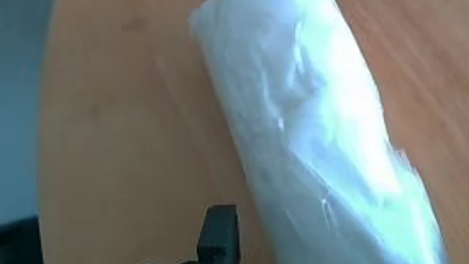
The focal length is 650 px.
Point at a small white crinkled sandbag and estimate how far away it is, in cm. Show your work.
Position in the image: (318, 141)
Opposite edges: (251, 187), (391, 142)
Apparent size = √((391 − 251)² + (187 − 142)²) = 147 px
Real size ≈ 3.9 cm
Depth = focal length × real size ÷ apparent size = 650 × 3.9 ÷ 147 = 17.2 cm
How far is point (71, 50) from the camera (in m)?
0.240
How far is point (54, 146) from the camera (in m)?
0.218
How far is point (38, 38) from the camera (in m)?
0.611
